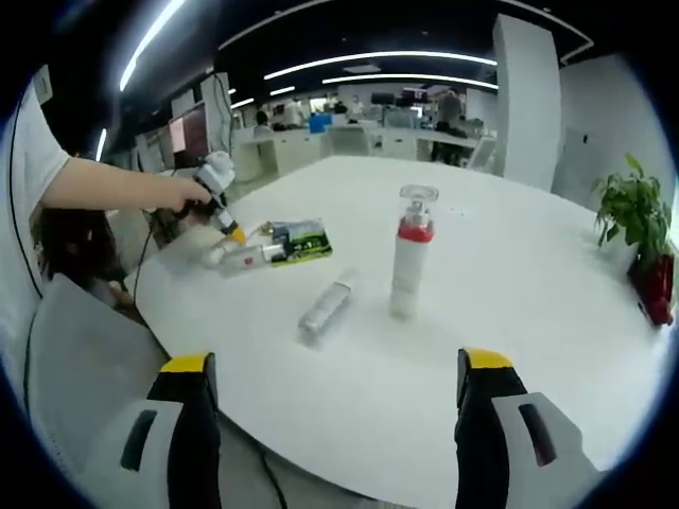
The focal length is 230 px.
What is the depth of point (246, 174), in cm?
337.4
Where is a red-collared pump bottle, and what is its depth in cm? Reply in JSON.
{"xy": [416, 223], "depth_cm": 21.7}
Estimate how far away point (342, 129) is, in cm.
186.2
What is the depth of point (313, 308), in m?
0.282
